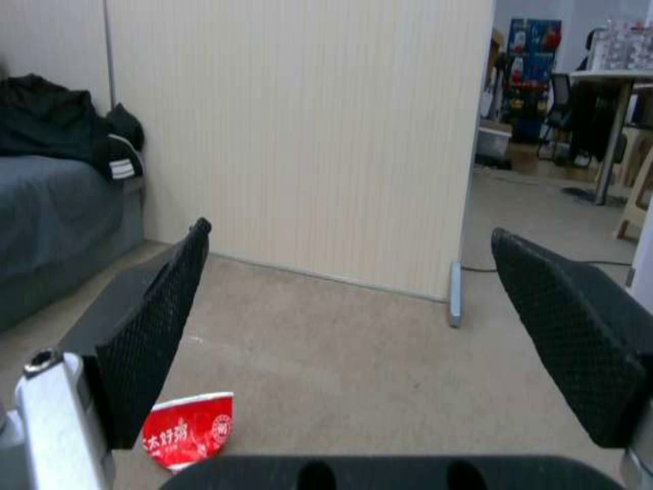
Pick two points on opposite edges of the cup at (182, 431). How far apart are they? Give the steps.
Physical span ≈ 14.8 cm
Edge pixels: (142, 440), (232, 421)
Span in the image = √((232 − 142)² + (440 − 421)²) = 92 px
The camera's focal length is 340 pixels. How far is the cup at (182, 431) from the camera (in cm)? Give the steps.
Depth = focal length × physical span ÷ span in the image = 340 × 14.8 ÷ 92 = 54.7 cm
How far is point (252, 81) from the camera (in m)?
1.10
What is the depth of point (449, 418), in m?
0.70
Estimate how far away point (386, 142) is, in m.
1.05
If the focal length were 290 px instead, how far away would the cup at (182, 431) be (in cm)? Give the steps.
Depth = focal length × physical span ÷ span in the image = 290 × 14.8 ÷ 92 = 46.7 cm
